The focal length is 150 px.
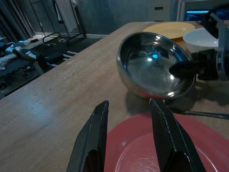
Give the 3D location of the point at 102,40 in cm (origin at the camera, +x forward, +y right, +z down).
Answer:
(69.2, -6.4, -21.5)

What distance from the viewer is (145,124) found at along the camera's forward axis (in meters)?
0.24

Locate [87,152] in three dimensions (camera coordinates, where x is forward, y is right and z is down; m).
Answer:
(0.065, -0.013, 0.029)

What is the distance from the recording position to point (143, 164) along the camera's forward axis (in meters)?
0.20

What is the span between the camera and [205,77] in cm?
27.0

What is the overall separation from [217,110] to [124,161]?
188 millimetres

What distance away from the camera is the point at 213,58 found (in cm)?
25.1

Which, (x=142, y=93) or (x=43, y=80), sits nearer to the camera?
(x=142, y=93)

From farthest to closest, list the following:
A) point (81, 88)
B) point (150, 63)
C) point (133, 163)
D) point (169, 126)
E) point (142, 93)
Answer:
point (81, 88), point (150, 63), point (142, 93), point (133, 163), point (169, 126)

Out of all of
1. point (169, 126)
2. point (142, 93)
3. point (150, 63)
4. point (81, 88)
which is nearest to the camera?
point (169, 126)

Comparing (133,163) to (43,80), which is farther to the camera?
(43,80)

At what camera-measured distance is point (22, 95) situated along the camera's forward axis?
1.340 feet

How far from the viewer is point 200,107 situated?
10.64 inches

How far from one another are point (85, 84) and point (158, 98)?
0.723ft

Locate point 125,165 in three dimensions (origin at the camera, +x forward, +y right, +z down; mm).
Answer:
(196, 13, 107)

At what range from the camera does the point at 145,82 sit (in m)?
0.29

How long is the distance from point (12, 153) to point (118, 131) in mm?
195

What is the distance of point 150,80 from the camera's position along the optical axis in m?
0.29

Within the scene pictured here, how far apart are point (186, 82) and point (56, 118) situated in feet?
0.91

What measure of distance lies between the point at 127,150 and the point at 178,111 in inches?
4.85

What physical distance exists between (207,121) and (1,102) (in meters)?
0.49

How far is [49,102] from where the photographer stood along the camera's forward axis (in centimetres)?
36.5
